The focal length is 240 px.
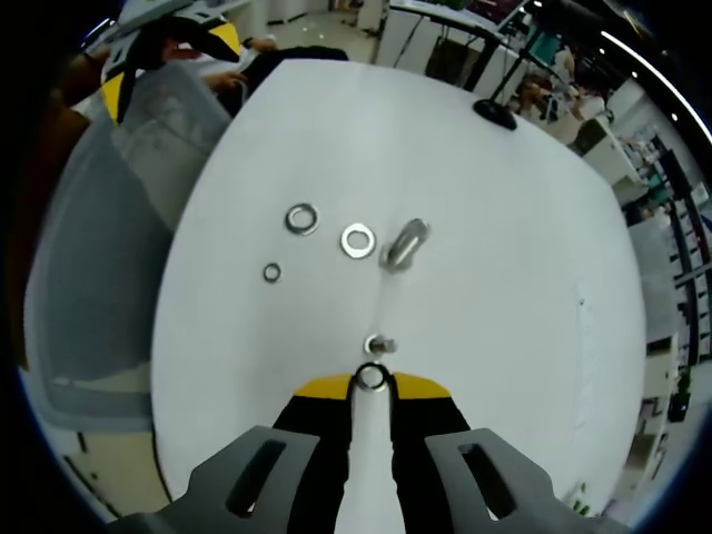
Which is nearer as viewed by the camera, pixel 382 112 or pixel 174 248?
pixel 174 248

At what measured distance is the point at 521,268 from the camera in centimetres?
25.9

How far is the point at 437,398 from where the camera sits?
80mm

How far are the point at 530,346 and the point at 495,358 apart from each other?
6.2cm

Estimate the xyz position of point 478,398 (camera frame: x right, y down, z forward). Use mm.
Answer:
(122, 134, 203)

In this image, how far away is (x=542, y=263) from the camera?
27.0 centimetres

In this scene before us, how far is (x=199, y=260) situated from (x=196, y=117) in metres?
0.22

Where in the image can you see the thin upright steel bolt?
(381, 346)

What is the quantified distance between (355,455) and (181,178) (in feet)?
1.29

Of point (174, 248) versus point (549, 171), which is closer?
point (174, 248)

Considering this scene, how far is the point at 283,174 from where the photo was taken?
0.806 feet

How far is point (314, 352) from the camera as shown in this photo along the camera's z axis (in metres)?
0.20

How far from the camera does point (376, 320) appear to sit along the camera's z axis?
21.3 cm

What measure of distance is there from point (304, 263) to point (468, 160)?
0.914 ft

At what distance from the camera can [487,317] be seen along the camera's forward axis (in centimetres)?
23.1

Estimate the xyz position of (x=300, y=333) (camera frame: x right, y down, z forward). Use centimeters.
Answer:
(-5.6, 5.4, 20.0)

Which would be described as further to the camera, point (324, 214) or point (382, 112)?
point (382, 112)

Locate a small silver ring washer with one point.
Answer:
(373,377)

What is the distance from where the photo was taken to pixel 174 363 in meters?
0.17
